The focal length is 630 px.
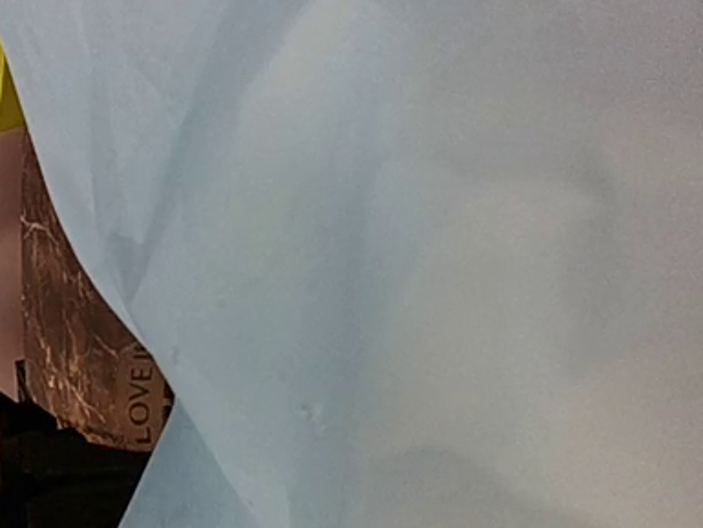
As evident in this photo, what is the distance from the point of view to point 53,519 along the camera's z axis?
0.678 ft

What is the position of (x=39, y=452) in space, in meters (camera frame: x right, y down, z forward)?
(-0.125, 0.075, 0.222)

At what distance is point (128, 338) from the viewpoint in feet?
1.07

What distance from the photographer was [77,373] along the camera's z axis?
42.6cm

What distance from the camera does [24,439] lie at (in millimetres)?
224

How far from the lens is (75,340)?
41.8cm

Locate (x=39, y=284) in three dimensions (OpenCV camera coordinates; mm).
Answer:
(-275, 15, 506)

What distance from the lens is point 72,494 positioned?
21.6cm

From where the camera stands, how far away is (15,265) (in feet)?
1.99

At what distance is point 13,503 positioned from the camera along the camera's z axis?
208 mm

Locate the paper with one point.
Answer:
(574, 324)
